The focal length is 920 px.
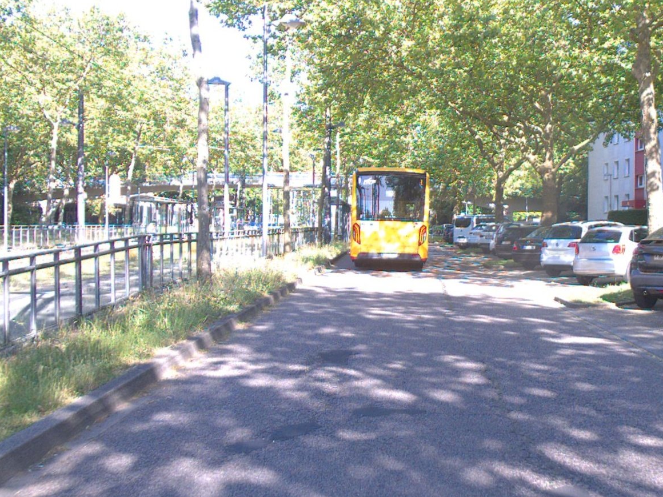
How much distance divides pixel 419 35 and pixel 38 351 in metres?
26.2

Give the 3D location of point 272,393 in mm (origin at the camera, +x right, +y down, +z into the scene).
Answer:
(-515, 1222, 8260)

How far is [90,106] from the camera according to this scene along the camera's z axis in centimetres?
5299

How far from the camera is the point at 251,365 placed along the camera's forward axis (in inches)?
390

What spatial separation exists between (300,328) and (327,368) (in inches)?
142

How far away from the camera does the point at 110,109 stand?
5229 cm

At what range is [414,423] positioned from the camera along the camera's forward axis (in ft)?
23.4

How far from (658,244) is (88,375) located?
11.2 m

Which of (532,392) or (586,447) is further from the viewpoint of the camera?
(532,392)

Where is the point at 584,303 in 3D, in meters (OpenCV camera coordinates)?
(4.75, 0.98, 17.04)

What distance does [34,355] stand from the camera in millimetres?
9222

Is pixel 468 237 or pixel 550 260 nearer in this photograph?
pixel 550 260

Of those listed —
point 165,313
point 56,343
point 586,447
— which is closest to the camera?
point 586,447

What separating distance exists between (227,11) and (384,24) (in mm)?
6266

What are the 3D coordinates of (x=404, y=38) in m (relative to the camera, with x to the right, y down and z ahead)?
(2.84, -7.78, 35.59)

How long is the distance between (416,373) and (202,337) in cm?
288

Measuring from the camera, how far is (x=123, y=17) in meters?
40.8

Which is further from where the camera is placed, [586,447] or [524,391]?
[524,391]

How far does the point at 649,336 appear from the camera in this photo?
12.3 meters

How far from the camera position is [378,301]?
699 inches

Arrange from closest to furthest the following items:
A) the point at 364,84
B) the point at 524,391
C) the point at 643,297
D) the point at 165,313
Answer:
the point at 524,391, the point at 165,313, the point at 643,297, the point at 364,84

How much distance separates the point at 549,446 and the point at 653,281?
33.9ft

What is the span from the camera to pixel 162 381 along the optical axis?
29.1ft
